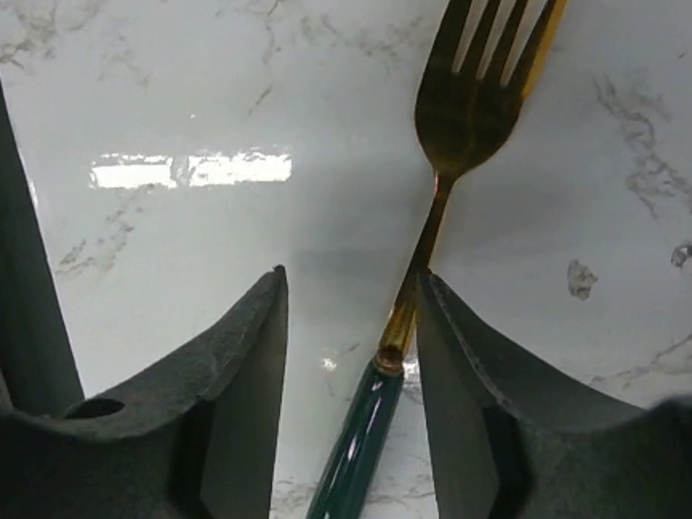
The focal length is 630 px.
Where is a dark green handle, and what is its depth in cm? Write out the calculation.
Pixel: (338, 500)
Endpoints: (325, 466), (369, 481)
Size in pixels = √((369 - 325)² + (481 - 466)²) = 46 px
Actual size ≈ 1.3 cm
Distance = focal length · actual size / size in pixels = 630 · 1.3 / 46 = 17.8 cm
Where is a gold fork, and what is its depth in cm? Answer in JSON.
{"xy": [470, 96], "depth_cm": 14.0}
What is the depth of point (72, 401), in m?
0.188
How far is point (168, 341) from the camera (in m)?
0.173
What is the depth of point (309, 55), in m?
0.142
